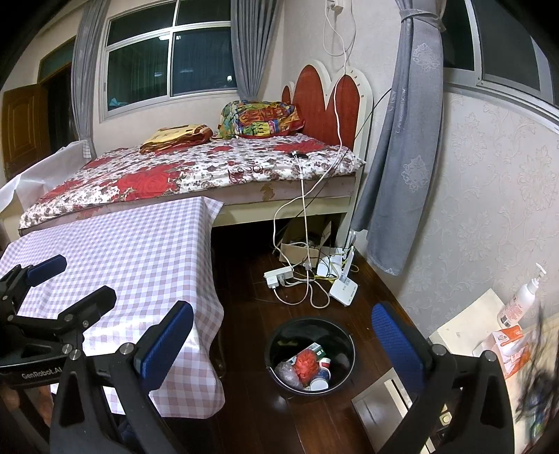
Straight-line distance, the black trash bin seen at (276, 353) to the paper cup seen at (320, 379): 0.149 metres.
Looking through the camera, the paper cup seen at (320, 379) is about 0.507 metres away.
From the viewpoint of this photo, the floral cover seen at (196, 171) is 0.764 metres away.
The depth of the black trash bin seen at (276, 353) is 0.561 metres.
